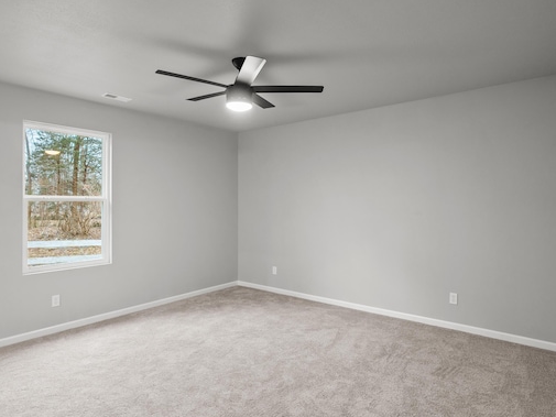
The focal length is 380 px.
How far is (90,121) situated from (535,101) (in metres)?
4.60

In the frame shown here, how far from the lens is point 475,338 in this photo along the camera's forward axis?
3.90 meters

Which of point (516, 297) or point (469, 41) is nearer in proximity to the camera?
point (469, 41)

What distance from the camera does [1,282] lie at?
3545 millimetres

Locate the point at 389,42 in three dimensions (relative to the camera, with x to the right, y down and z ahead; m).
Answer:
(0.81, -1.21, 2.80)

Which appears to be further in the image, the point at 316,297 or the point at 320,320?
the point at 316,297

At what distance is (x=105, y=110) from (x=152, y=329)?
8.47 feet

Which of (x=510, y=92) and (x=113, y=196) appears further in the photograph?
(x=113, y=196)

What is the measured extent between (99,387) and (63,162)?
254cm

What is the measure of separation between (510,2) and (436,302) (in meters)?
3.04

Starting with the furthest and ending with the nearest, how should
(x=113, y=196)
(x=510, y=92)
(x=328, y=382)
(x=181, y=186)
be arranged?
(x=181, y=186) > (x=113, y=196) > (x=510, y=92) > (x=328, y=382)

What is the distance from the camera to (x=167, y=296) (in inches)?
202

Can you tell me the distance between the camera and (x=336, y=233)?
5.12 m

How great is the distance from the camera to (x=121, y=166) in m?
4.56

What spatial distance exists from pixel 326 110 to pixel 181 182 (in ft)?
7.26

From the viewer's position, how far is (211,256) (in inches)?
228

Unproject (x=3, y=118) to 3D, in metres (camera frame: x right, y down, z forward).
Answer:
(-2.65, -0.87, 3.54)

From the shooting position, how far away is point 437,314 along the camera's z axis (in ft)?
14.1

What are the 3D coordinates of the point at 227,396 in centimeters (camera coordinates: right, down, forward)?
(-36, 132, 267)

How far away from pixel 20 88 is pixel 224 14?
102 inches

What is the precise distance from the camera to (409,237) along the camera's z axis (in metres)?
4.49

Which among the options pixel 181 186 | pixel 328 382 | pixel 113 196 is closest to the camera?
pixel 328 382

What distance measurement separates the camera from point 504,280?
152 inches
